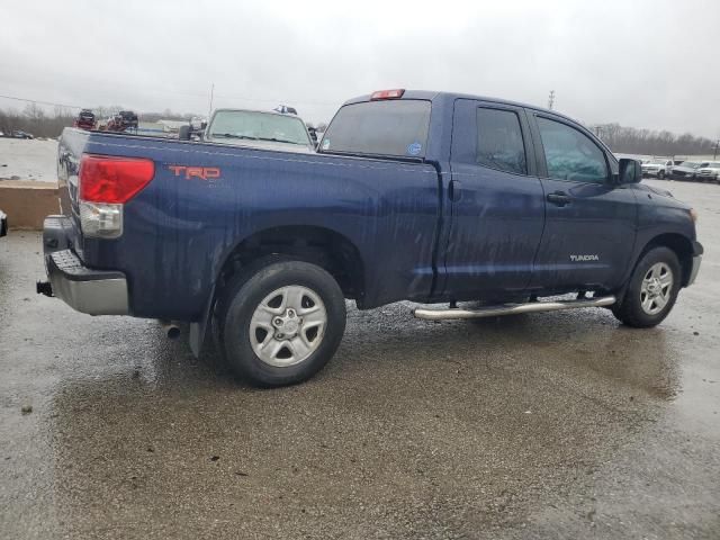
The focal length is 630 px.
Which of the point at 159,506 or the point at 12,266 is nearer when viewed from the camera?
the point at 159,506

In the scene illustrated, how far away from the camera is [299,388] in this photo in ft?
13.1

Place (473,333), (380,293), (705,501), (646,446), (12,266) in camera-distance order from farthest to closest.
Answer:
1. (12,266)
2. (473,333)
3. (380,293)
4. (646,446)
5. (705,501)

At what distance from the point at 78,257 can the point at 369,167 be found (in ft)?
5.92

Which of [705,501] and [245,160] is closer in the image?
[705,501]

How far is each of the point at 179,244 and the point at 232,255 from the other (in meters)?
0.43

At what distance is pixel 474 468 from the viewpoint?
3115 mm

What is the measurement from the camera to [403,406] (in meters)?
3.82

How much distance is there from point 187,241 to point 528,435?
218 cm

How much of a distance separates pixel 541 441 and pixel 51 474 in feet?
8.11

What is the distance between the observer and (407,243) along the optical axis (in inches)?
165

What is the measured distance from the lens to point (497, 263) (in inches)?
184

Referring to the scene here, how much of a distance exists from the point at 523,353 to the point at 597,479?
6.48ft

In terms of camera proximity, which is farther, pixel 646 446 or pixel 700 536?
pixel 646 446

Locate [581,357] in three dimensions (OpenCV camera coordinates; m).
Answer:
(1.77, 0.70, 5.03)

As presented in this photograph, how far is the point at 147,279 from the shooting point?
340cm

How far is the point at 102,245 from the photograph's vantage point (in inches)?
129

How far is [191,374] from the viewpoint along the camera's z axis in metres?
4.11

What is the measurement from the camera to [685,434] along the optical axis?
3670 millimetres

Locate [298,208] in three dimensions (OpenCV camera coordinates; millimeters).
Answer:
(-363, -363, 3715)

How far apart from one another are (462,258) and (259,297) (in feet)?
5.09

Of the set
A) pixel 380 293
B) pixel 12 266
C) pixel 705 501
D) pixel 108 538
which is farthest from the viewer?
pixel 12 266

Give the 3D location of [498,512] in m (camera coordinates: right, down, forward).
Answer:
(0.61, 1.06, 2.75)
